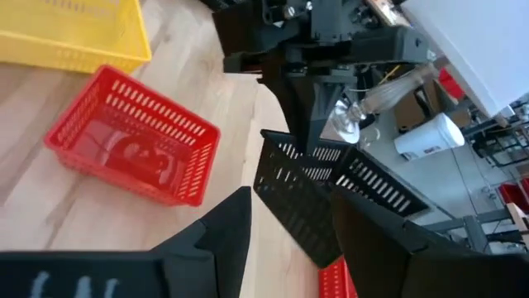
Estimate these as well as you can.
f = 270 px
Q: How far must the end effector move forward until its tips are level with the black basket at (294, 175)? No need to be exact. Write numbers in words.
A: seven centimetres
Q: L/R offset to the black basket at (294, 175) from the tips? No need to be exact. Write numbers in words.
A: right one centimetre
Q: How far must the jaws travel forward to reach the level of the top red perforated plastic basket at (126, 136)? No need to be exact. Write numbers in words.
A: twenty-two centimetres
